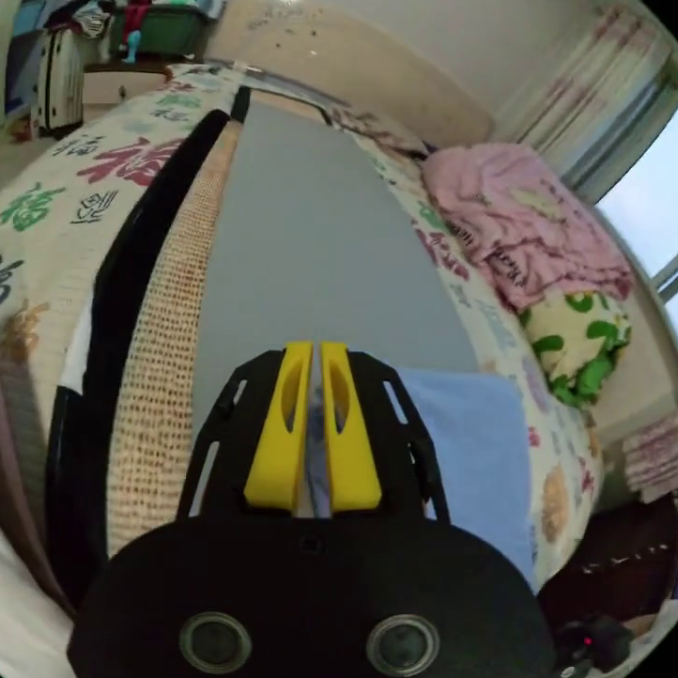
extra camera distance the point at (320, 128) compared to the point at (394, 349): 475 millimeters
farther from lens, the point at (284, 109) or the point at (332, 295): the point at (284, 109)
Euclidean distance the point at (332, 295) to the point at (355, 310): 37 millimeters
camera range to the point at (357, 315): 354 millimeters
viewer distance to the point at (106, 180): 256 millimeters
